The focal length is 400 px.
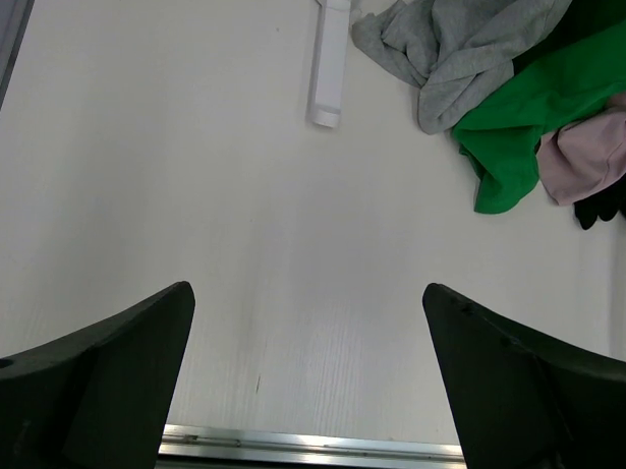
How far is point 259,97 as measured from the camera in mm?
434

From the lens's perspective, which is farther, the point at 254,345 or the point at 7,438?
the point at 254,345

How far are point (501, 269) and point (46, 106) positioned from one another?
1.666 ft

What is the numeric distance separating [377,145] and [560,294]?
272 millimetres

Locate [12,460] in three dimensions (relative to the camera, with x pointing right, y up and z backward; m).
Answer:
(-0.048, -0.036, -0.063)

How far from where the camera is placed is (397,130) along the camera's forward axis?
455 mm

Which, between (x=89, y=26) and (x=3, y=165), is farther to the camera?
(x=89, y=26)

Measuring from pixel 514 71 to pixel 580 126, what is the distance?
10.4 centimetres

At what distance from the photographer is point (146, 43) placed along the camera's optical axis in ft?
1.39

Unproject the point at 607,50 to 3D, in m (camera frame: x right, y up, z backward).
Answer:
(0.257, 0.161, -0.343)

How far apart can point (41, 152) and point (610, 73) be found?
1.750ft

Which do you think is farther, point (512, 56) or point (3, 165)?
point (512, 56)

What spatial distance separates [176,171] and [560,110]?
1.314 ft

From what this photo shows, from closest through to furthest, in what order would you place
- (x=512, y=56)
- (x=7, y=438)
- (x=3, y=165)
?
(x=7, y=438)
(x=3, y=165)
(x=512, y=56)

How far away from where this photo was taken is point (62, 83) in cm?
40.1

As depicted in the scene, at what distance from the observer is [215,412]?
365 mm

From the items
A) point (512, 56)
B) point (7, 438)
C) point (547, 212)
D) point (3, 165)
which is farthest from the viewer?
point (547, 212)

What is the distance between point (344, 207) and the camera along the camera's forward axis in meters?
0.43

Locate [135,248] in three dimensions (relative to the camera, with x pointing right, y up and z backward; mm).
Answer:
(-171, -14, -382)

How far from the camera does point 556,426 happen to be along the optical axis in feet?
0.23

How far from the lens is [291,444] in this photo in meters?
0.37

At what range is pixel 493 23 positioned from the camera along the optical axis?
0.40m

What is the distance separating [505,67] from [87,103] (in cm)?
44.0
